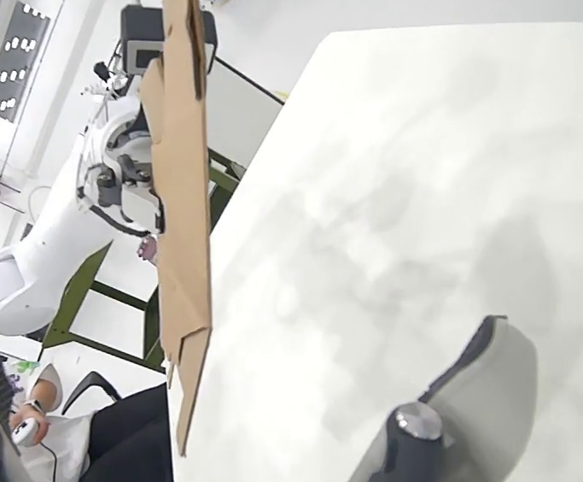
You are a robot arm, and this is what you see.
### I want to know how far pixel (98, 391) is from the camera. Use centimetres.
110.9 centimetres

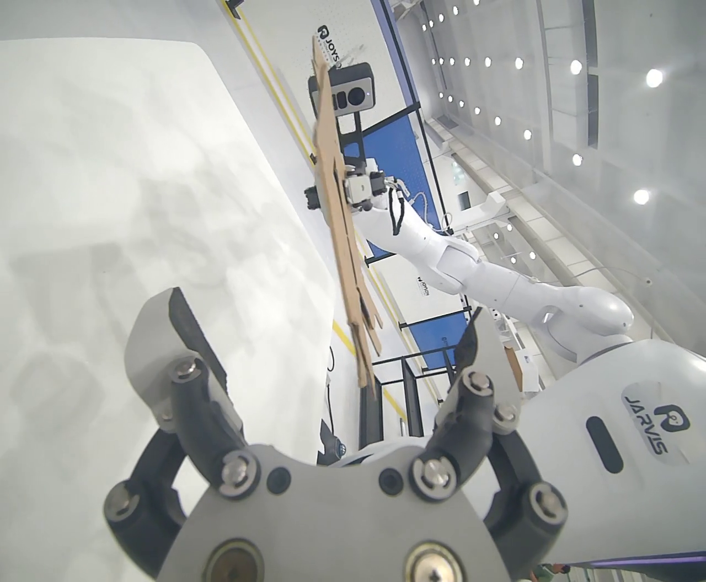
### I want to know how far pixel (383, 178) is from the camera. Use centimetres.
26.8 centimetres

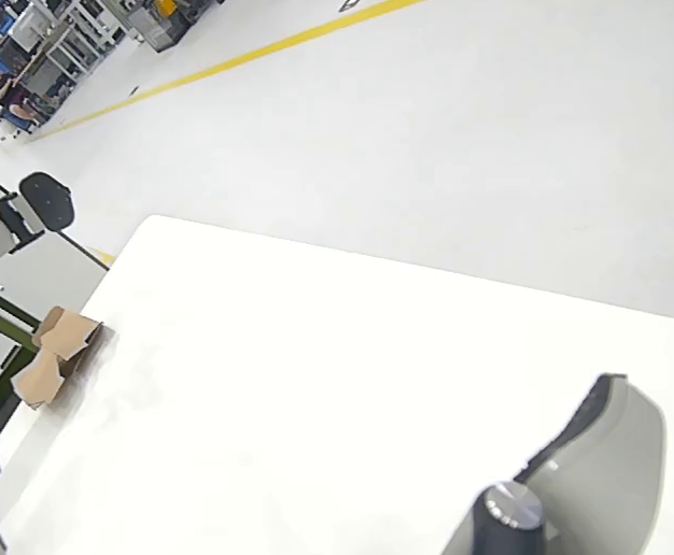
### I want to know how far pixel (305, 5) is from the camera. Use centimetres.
283.7 centimetres

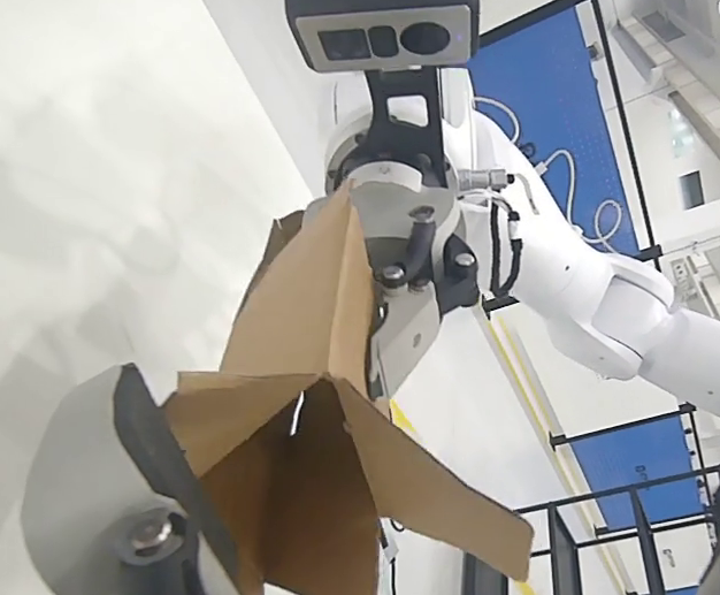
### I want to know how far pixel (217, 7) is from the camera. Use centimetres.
196.4 centimetres

